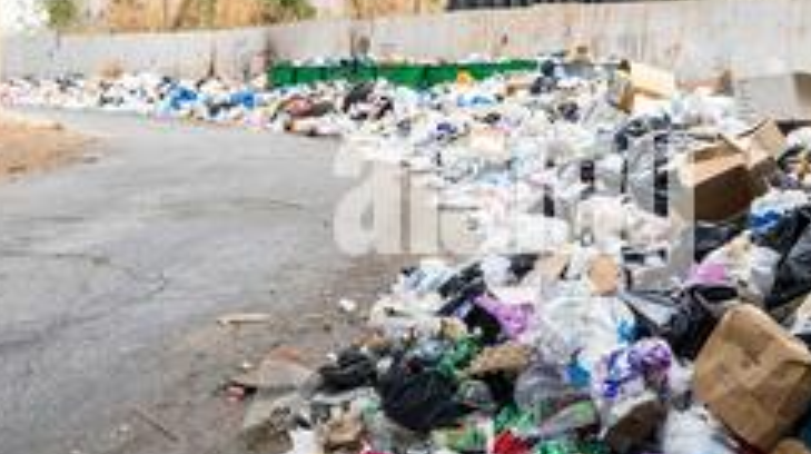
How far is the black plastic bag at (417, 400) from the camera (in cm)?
412.1
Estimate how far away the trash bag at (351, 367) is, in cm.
453.1
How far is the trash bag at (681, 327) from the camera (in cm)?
421.5
